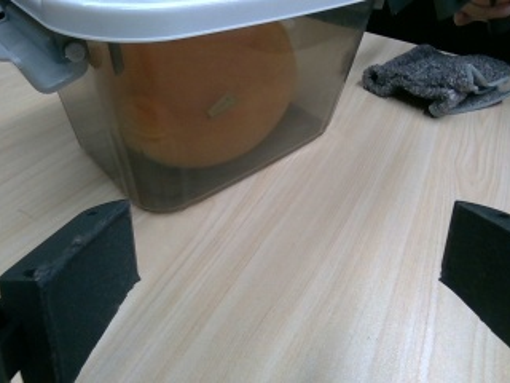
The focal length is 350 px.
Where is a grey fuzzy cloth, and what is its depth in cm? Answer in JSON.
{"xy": [462, 82], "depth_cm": 33.4}
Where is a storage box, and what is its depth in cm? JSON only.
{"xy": [200, 90], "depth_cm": 18.0}
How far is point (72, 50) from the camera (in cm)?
14.2
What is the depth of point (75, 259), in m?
0.067
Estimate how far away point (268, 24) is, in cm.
18.2
